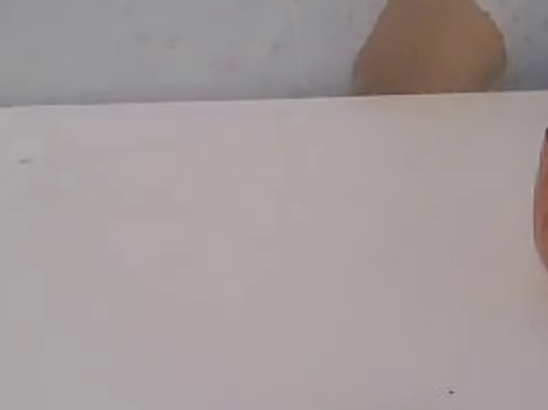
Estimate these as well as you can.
Operator: What's the length of the vector from the spot at 431,190 to the spot at 285,272? In inches, please.
Robot: 4.7
Operator: How far into the scene is the spot at 353,56, counting from the camera? In inches, please.
Robot: 29.7
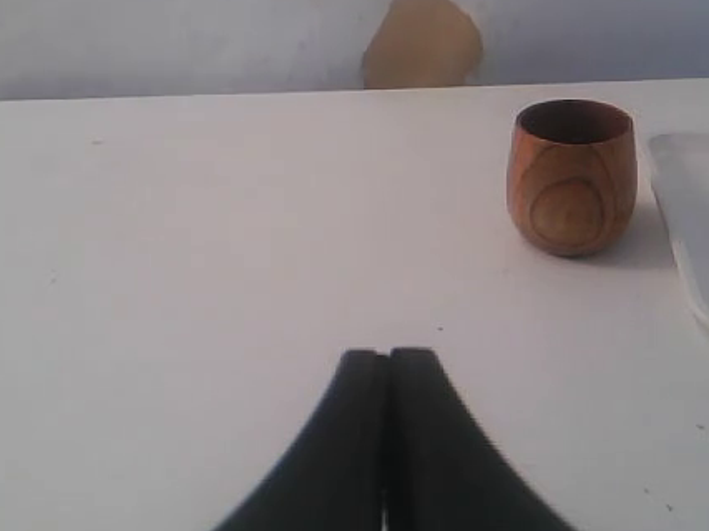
Operator: What's the length of the vector from the spot at 195,483 to the spot at 694,399? In inches, please.
Robot: 8.8
Operator: How far into the scene is the spot at 195,483, counting from the camera? In inches, please.
Robot: 14.0
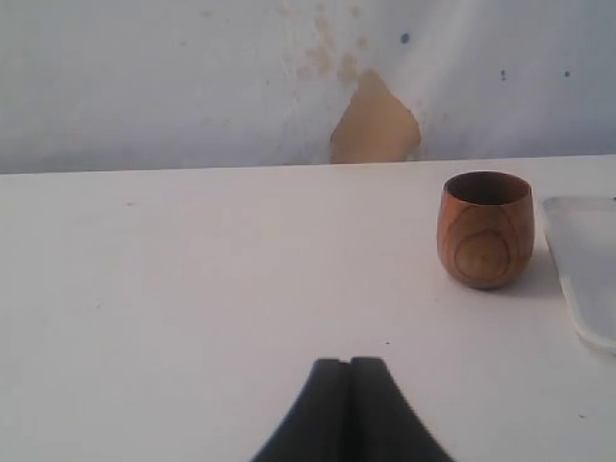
Operator: What's the length of the vector from the spot at 83,134 to the spot at 16,214? In inches, please.
Robot: 5.8
Operator: How far into the scene is the spot at 559,152, counting from the camera? In inches, please.
Robot: 29.3
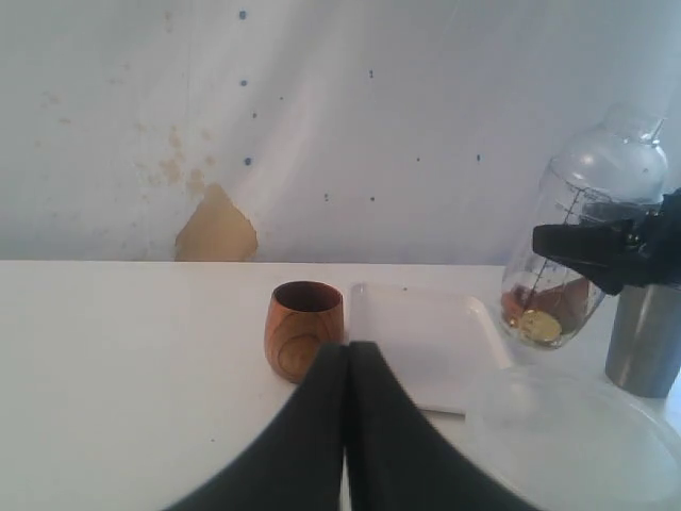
Operator: What's the length of the vector from the spot at 119,198 to the spot at 424,455? In inches, please.
Robot: 23.1
Operator: How far into the scene is the spot at 198,66, counting from the camera? In inches, please.
Robot: 22.0
